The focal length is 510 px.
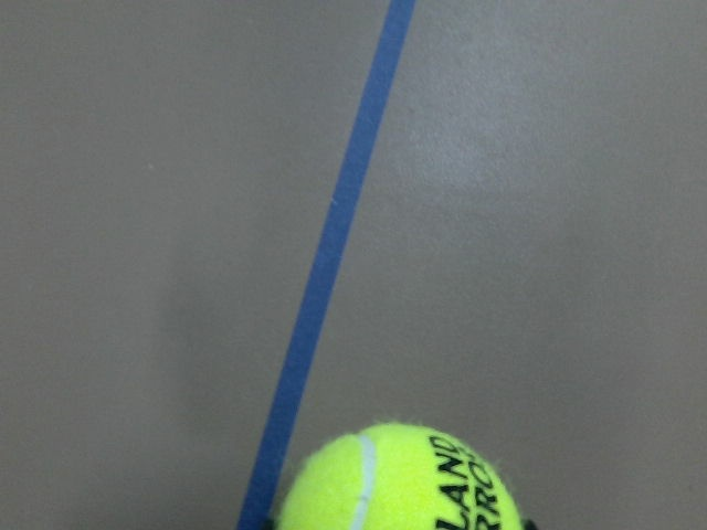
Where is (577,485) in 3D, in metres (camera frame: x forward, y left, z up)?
(0.197, -0.086, -0.086)

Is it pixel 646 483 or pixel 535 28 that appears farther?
pixel 535 28

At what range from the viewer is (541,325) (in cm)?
20.5

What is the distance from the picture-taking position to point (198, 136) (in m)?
0.210

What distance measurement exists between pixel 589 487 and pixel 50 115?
10.30 inches

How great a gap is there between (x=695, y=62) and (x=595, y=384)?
0.490ft

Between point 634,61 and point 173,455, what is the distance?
252 millimetres

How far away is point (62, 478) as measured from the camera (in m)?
0.190

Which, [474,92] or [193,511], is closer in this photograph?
[193,511]

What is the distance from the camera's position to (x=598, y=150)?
0.216 meters

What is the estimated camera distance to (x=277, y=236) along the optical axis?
0.674ft

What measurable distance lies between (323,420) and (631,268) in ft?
0.458

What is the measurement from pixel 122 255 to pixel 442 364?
13.4 centimetres

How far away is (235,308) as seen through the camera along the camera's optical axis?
0.201 meters

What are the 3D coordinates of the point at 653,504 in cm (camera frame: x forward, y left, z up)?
(19.7, -11.6, -9.4)

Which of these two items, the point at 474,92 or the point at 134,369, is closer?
the point at 134,369

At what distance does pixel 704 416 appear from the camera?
0.664 ft

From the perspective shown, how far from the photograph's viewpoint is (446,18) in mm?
221

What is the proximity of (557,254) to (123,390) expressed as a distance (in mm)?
180

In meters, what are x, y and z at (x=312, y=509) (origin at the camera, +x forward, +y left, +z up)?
(0.127, 0.010, -0.061)

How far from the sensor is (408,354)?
201mm
